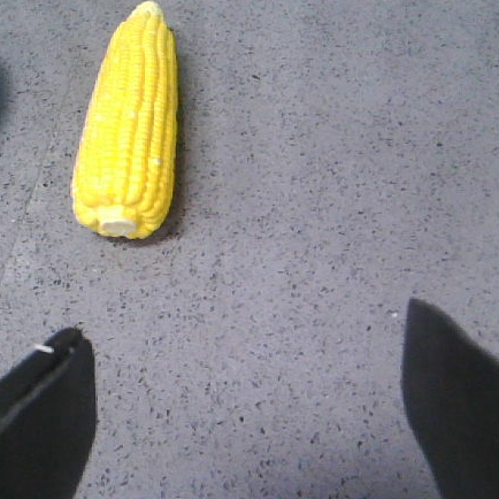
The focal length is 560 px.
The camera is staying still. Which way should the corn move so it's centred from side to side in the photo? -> right
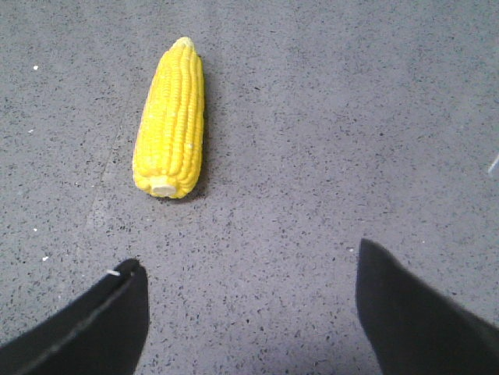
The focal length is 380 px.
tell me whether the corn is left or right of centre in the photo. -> left
